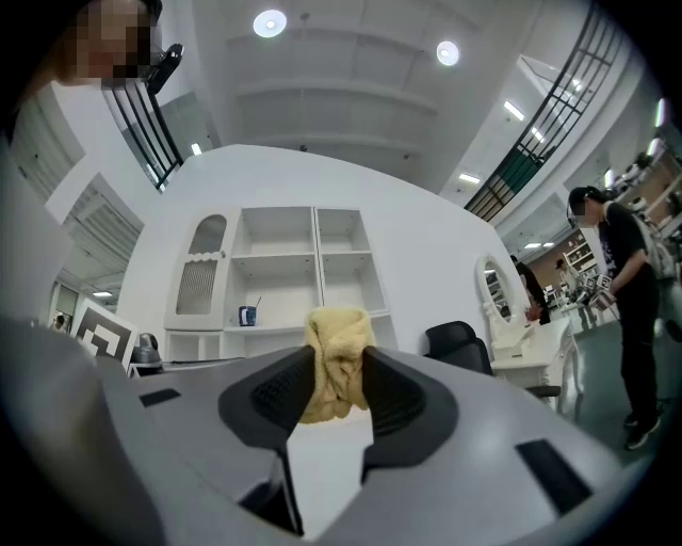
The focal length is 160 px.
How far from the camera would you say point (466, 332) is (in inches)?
31.53

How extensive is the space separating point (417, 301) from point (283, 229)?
38.70 inches

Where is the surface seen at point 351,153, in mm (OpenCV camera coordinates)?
(241, -3127, 3756)

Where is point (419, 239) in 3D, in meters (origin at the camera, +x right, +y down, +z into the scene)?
(0.646, -0.252, 1.257)

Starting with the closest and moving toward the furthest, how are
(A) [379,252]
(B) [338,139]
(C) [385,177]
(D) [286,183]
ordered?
(A) [379,252], (D) [286,183], (C) [385,177], (B) [338,139]

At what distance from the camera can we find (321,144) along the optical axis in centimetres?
345.0

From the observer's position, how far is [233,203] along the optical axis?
3.750 ft

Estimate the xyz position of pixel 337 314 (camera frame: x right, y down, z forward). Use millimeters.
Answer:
(-4, 33, 116)

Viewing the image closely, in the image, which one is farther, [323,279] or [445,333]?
[445,333]

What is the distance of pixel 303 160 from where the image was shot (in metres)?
1.61

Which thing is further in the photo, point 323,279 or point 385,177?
point 385,177

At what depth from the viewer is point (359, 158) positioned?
3.92m

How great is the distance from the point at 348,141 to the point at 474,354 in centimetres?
470.3

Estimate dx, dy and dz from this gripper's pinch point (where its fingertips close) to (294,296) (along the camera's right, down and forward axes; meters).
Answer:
(-0.261, 0.102, 0.770)

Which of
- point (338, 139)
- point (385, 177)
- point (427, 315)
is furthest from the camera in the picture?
point (338, 139)

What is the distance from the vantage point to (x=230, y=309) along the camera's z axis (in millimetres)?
601

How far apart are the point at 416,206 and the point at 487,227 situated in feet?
3.75

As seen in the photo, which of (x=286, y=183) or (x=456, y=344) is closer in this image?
(x=456, y=344)

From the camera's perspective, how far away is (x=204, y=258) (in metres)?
0.61

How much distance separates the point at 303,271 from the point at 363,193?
101.2cm

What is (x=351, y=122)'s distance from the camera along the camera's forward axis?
3.02m

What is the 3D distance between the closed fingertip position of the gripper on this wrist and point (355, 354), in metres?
0.02

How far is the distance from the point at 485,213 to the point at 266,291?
450.7cm

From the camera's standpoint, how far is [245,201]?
46.14 inches

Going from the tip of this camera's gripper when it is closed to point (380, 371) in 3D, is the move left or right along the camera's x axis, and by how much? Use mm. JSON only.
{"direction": "right", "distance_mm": 29}

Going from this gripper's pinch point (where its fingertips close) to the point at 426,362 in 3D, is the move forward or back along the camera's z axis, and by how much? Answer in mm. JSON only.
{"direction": "back", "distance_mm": 34}

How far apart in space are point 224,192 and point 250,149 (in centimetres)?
99.3
